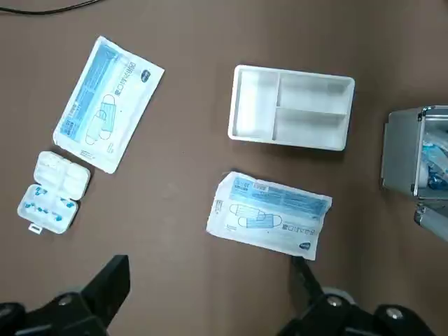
[request] Which way, and how far, should the hand shift sideways to be centered on the small packet near (268, 215)? [metres]
[reply] right 0.092
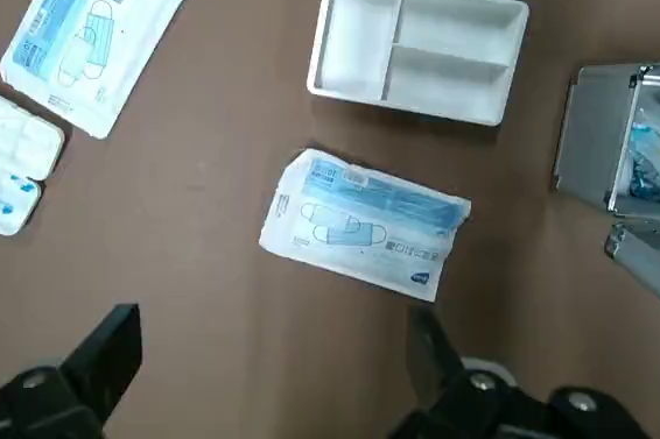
[request] Which way, and how far, should the hand shift sideways to be centered on the white compartment tray near (400, 43)? [metres]
[reply] right 0.120
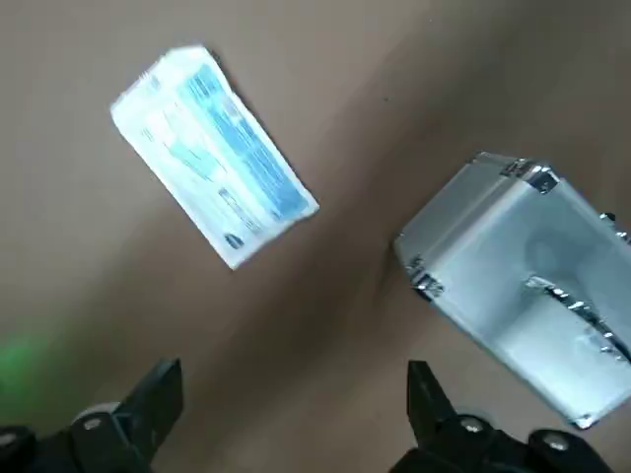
[request] Which way, and how far, should the hand shift sideways to be centered on the case near (509, 251)? [metres]
[reply] right 0.175
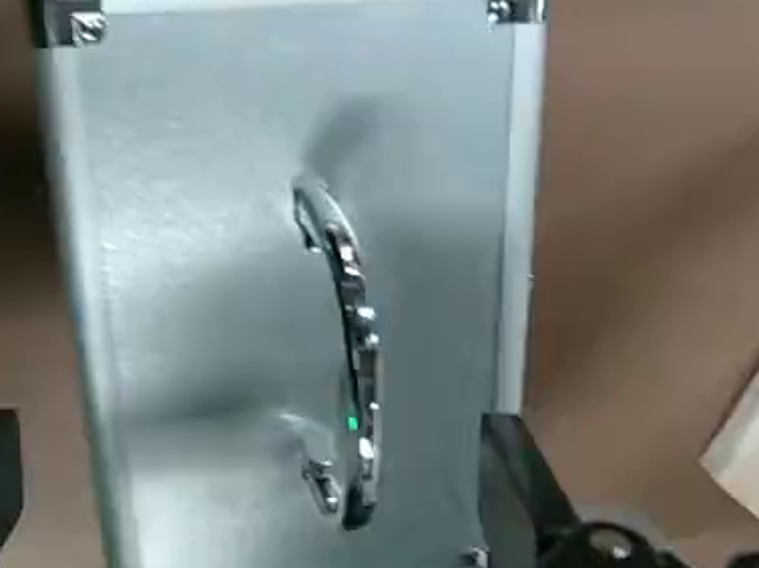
[request] Which way, and how far, should the hand shift sideways to be centered on the handle near (326, 229)? [metres]
[reply] right 0.016
